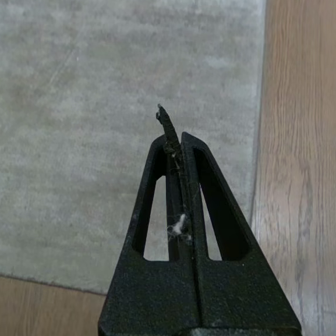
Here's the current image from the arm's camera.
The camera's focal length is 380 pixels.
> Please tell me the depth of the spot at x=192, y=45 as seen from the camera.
It's roughly 0.904 meters from the lens.
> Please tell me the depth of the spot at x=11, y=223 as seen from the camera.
It's roughly 0.722 meters from the lens.
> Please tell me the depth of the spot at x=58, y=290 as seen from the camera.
It's roughly 0.685 meters from the lens.
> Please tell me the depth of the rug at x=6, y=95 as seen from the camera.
It's roughly 0.823 meters from the lens.
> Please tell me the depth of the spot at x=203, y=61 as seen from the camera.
It's roughly 0.886 meters from the lens.
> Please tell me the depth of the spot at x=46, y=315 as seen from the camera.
It's roughly 0.670 meters from the lens.
